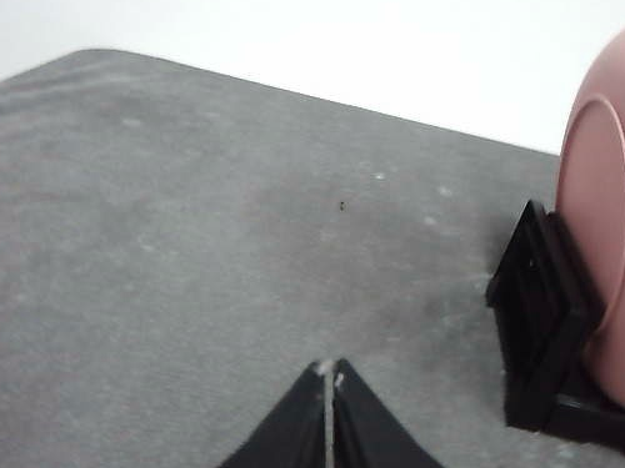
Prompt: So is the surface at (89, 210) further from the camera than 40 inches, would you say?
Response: No.

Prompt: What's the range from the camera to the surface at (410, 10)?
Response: Looks like 66.2 centimetres.

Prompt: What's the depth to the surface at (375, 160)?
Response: Depth: 57.8 centimetres.

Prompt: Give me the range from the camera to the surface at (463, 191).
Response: Depth: 55.5 centimetres.

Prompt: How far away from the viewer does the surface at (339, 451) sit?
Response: The camera is 10.6 centimetres from the surface at (339, 451).

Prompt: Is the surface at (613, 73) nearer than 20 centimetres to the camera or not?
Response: No.

